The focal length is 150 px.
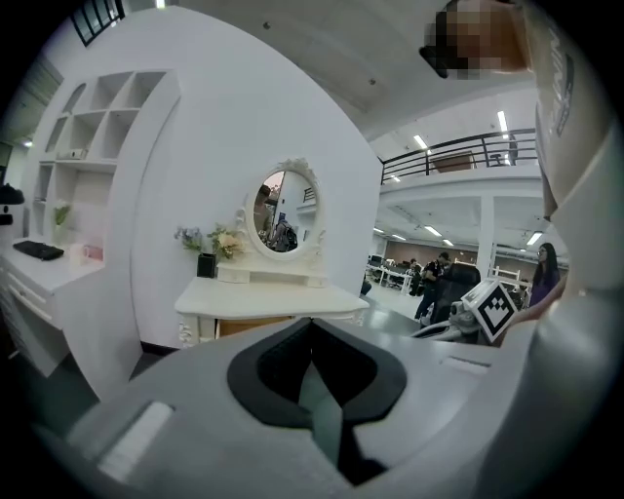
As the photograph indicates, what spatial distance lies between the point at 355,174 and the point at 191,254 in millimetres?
1436

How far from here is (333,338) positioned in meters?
0.080

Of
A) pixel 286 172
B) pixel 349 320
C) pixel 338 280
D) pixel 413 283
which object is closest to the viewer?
pixel 349 320

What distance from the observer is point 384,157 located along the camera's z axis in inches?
194.88

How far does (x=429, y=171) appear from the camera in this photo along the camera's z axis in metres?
2.739

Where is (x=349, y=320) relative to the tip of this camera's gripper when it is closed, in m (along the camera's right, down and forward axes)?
(0.211, 0.370, 0.683)

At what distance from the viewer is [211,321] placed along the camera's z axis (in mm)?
490

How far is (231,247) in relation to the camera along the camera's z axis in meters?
0.758

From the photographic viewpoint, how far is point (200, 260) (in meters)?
0.689

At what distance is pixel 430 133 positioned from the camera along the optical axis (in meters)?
3.391

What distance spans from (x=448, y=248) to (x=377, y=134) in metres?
5.777

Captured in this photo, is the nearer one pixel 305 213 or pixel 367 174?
pixel 305 213

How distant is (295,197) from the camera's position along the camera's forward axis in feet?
3.470

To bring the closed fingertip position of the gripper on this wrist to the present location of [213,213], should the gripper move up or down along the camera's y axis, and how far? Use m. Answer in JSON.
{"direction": "up", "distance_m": 0.257}

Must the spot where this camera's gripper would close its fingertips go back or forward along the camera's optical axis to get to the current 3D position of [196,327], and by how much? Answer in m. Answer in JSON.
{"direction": "forward", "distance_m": 0.342}

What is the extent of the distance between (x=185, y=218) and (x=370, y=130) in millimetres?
5709

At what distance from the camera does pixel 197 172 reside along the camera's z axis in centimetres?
71.1

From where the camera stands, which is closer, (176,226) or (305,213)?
(176,226)

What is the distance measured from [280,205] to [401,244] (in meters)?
6.706

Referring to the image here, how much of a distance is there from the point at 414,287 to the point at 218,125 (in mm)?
7597

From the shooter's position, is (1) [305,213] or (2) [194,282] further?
(1) [305,213]

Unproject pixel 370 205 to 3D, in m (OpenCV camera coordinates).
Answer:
(0.605, -0.435, 1.422)

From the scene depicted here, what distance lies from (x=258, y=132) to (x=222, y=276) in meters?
0.974

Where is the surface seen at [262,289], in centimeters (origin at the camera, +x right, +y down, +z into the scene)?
(-27.2, 23.6, 77.7)

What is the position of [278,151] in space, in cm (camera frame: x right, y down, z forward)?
(-23.6, -67.7, 91.9)

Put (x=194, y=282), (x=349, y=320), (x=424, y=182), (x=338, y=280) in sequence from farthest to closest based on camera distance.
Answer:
(x=424, y=182)
(x=338, y=280)
(x=349, y=320)
(x=194, y=282)

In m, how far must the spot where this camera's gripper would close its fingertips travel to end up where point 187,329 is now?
0.649
